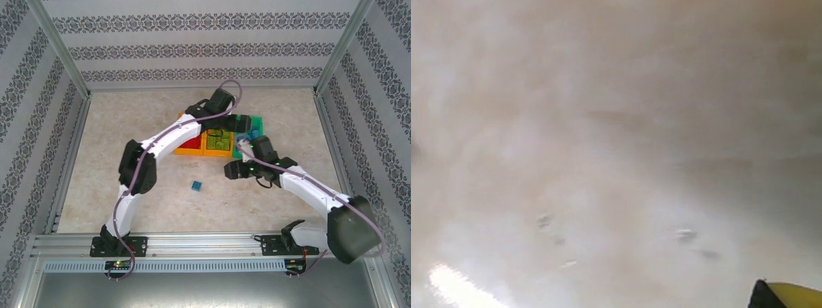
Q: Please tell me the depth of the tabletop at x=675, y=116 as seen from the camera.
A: roughly 18.5 centimetres
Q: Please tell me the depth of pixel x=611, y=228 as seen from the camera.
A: roughly 19.0 centimetres
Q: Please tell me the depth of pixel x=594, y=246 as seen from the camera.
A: roughly 19.2 centimetres
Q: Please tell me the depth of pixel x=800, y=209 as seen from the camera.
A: roughly 17.2 centimetres
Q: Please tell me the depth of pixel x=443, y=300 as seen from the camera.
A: roughly 21.0 centimetres
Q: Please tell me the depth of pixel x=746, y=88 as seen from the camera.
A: roughly 17.9 centimetres
